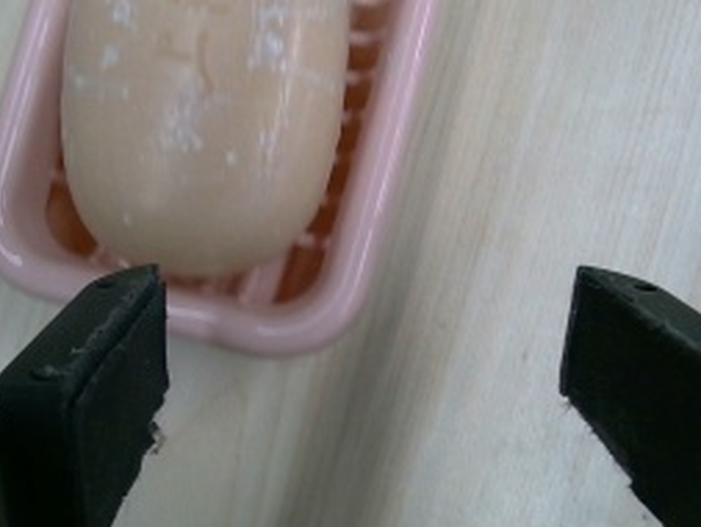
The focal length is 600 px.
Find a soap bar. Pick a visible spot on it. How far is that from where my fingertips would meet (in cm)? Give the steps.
Where the fingertips would meet: at (364, 306), depth: about 11.4 cm
Soap bar: at (209, 34), depth: about 11.2 cm
Forward = object depth - fingertip depth = 11.2 - 11.4 = -0.2 cm
Right of the fingertips: about -2.9 cm
Down from the fingertips: about -5.1 cm
Distance = sqrt(forward^2 + right^2 + down^2) = sqrt((-0.2)^2 + (-2.9)^2 + (-5.1)^2) = 5.9 cm
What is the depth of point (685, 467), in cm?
7.3
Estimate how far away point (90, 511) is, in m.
0.070
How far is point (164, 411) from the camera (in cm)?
15.1
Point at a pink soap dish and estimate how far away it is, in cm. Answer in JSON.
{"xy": [278, 309], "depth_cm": 12.2}
